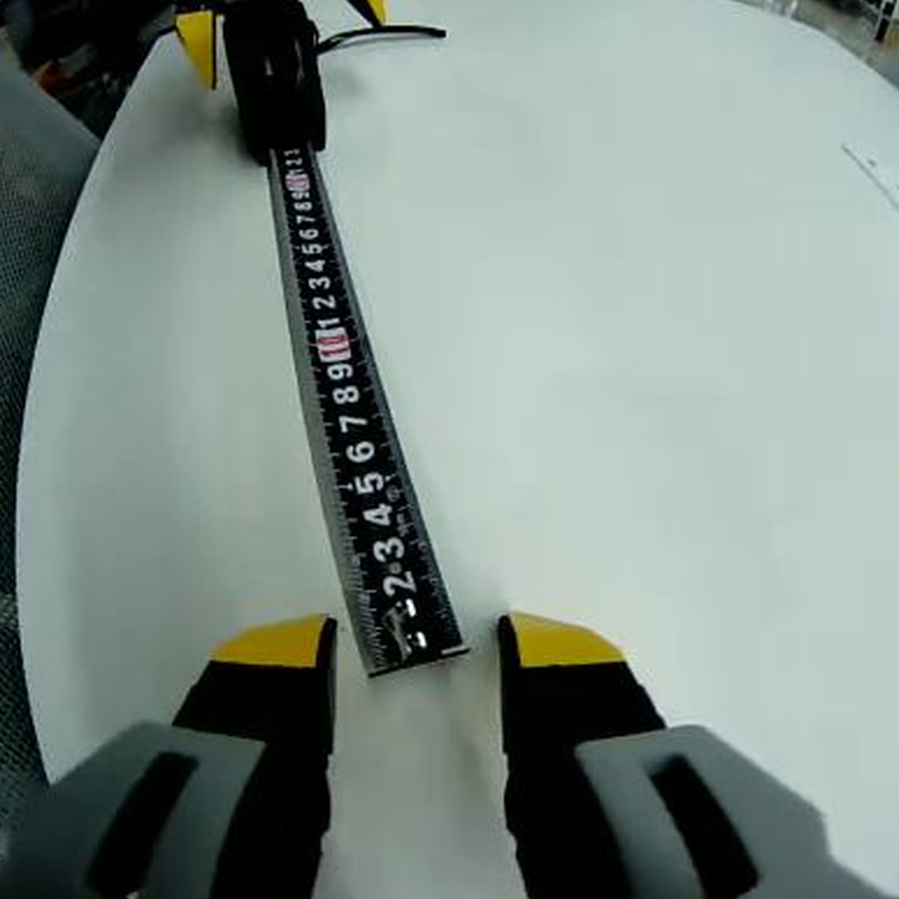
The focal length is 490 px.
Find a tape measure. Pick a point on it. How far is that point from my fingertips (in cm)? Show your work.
Where the fingertips would meet: at (435, 613), depth: about 12.5 cm
Tape measure: at (400, 609), depth: about 12.2 cm
Ahead = object depth - fingertip depth = 12.2 - 12.5 = -0.3 cm
Right of the fingertips: about -0.9 cm
Down from the fingertips: about -0.3 cm
Distance = sqrt(ahead^2 + right^2 + down^2) = sqrt((-0.3)^2 + (-0.9)^2 + (-0.3)^2) = 1.0 cm
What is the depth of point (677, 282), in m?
0.185
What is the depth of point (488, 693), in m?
0.117
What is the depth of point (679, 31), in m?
0.363
